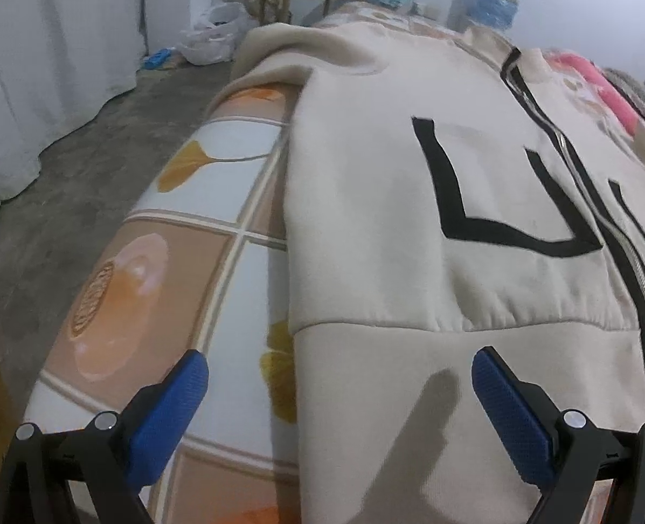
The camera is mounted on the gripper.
- What's the depth to the surface at 610,329?
[A] 6 cm
[B] 21 cm
[C] 14 cm
[D] 9 cm
- [C] 14 cm
- What depth would a depth sensor at the camera report for the surface at 68,176?
[A] 83 cm
[B] 46 cm
- [A] 83 cm
- the depth at the surface at 332,517?
[A] 13 cm
[B] 9 cm
- [B] 9 cm
- I'm wondering how far the surface at 212,159 is from the surface at 270,486.
[A] 17 cm
[B] 12 cm
- [A] 17 cm
- Which one is closer up, the surface at 270,486 or the surface at 608,226?
[A] the surface at 270,486
[B] the surface at 608,226
- [A] the surface at 270,486
- At what distance from the camera does the surface at 457,311 appear?
[A] 9 cm
[B] 13 cm
[C] 6 cm
[D] 20 cm
- [B] 13 cm
- Judging from the image, how far is the surface at 68,176 from the surface at 610,329?
[A] 401 cm
[B] 187 cm
[C] 274 cm
[D] 127 cm
- [D] 127 cm
